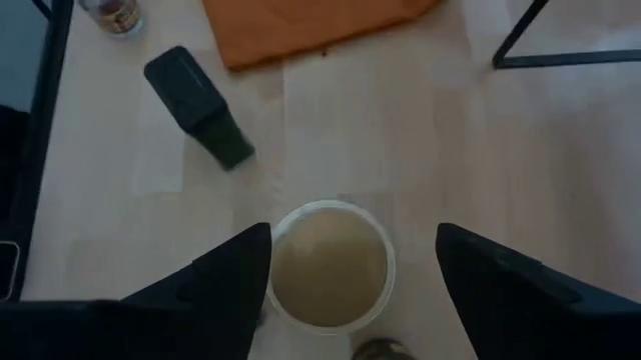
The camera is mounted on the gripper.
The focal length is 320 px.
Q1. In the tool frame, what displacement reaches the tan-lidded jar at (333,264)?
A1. It's 0.6 centimeters to the left, 2.8 centimeters down and 2.4 centimeters forward in the gripper's frame.

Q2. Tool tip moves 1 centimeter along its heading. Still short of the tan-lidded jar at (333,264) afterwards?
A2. Yes

